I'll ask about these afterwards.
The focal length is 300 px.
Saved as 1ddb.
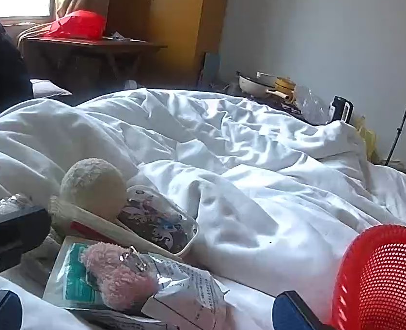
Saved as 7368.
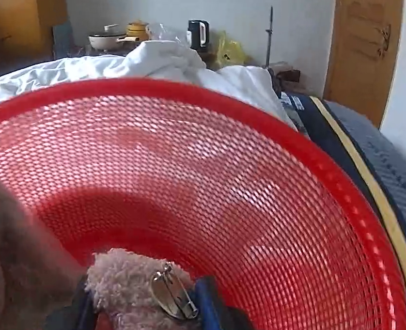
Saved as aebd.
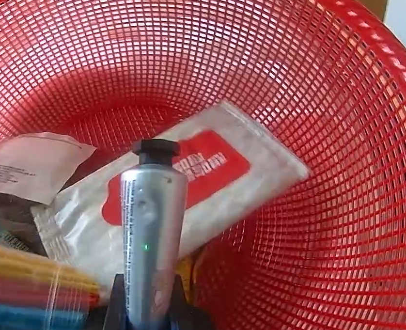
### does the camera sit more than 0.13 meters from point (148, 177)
no

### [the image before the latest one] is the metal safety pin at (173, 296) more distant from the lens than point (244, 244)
no

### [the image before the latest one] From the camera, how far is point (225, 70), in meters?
0.94 meters

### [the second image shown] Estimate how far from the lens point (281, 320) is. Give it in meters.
0.18 meters

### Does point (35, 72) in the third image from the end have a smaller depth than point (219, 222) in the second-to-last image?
no

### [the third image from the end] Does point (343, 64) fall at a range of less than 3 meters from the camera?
yes

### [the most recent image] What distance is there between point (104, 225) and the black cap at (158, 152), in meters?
0.07 meters

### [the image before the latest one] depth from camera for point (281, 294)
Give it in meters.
0.19 meters

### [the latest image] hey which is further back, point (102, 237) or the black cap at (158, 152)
point (102, 237)

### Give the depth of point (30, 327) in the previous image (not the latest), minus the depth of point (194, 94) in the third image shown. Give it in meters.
-0.09 meters

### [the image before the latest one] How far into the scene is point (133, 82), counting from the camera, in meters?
0.22 meters

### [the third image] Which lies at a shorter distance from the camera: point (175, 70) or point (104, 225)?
point (104, 225)

